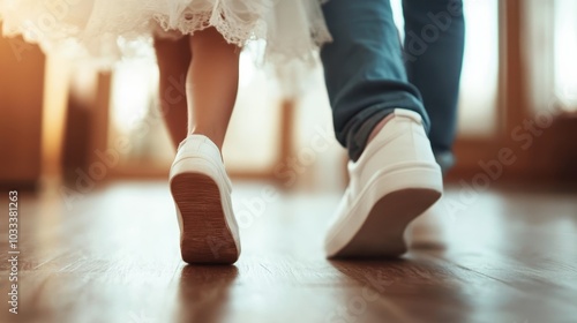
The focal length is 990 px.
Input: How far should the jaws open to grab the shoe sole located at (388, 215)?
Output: About 8.9cm.
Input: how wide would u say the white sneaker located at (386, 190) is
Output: About 10.3cm.
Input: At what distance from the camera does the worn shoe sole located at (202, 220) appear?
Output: About 112.7cm.
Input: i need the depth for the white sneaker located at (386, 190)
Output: About 117.4cm.
